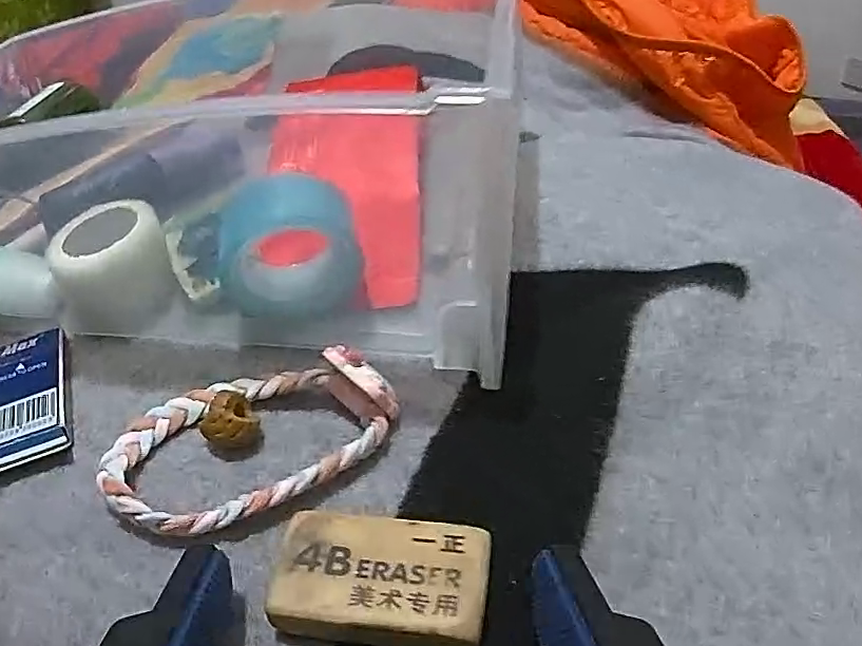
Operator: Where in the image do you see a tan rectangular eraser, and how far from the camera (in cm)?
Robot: (379, 580), 11.8 cm
